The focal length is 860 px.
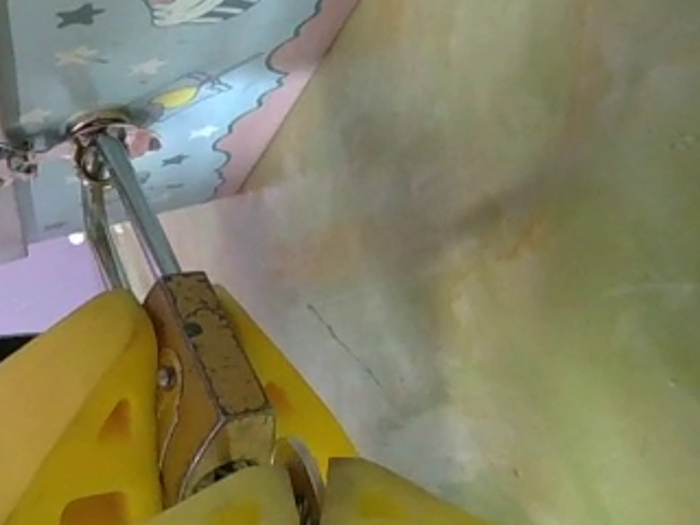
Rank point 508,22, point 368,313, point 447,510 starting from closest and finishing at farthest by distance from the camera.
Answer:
point 447,510 < point 508,22 < point 368,313

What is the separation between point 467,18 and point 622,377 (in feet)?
0.16

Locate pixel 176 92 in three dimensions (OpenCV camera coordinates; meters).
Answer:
(-0.031, -0.030, 0.147)

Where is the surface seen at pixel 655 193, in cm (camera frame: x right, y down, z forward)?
(3.1, -0.7, 9.0)

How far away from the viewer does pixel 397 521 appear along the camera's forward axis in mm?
80

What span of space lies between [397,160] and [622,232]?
54 millimetres

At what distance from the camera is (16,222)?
176mm

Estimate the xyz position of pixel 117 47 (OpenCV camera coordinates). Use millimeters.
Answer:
(-35, -32, 122)

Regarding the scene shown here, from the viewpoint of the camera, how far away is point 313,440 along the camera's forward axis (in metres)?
0.13

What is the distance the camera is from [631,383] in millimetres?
102

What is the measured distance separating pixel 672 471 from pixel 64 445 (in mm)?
74

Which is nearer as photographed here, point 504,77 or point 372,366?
point 504,77

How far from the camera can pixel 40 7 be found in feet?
0.34

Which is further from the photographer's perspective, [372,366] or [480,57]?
[372,366]

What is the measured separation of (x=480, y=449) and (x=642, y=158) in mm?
68

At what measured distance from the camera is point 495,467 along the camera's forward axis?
5.53 inches

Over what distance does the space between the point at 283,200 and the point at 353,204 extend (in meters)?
0.04

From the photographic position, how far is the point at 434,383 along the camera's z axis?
15.3 cm

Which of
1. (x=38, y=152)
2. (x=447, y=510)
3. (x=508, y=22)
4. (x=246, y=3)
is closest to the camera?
(x=447, y=510)

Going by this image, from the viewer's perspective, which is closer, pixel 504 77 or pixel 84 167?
pixel 504 77

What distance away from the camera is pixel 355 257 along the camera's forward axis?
172mm

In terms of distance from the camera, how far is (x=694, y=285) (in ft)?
0.29

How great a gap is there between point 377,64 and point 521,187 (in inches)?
1.58
